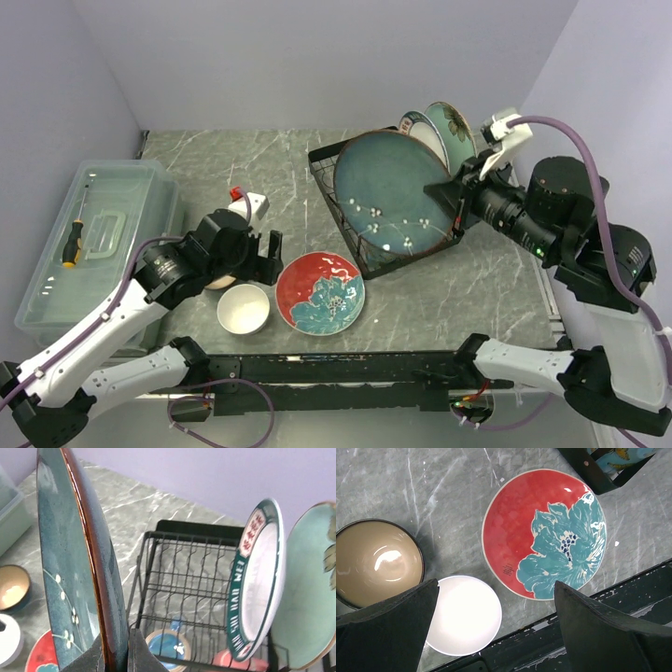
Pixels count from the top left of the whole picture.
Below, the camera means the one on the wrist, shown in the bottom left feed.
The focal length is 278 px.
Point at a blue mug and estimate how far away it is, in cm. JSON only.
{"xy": [168, 645], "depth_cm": 46.2}
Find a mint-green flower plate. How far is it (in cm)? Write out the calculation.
Location: (319, 574)
Opposite edges: (303, 668), (334, 502)
Span in pixels = √((334 - 303)² + (668 - 502)²) = 169 px
Actual span ≈ 17.9 cm
Depth = focal length × actual span / span in pixels = 278 × 17.9 / 169 = 29.4 cm
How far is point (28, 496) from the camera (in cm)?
87.1
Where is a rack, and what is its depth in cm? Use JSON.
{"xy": [190, 569], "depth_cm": 69.8}
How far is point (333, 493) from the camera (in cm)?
57.7
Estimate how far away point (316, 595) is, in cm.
32.1
